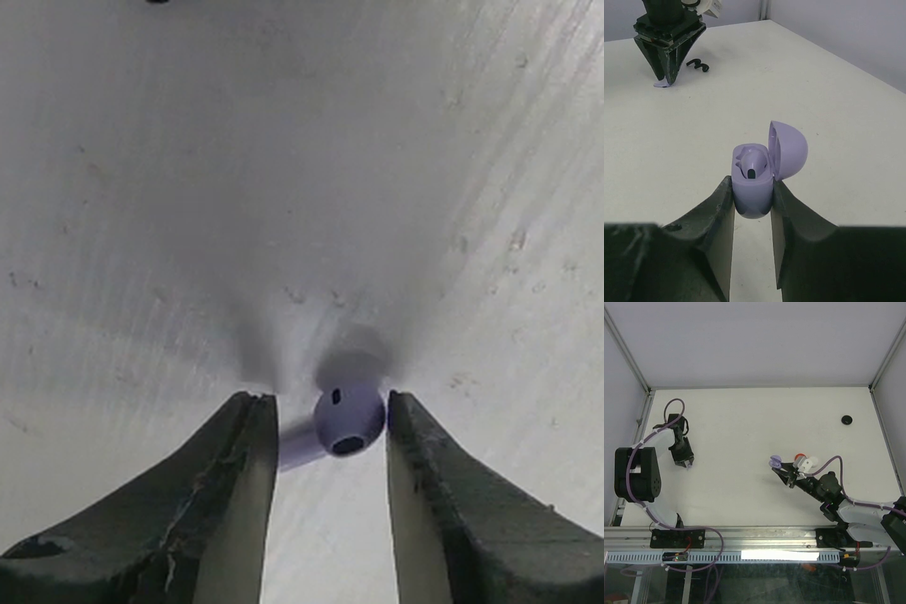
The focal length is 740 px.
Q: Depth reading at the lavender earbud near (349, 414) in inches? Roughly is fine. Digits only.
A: 6
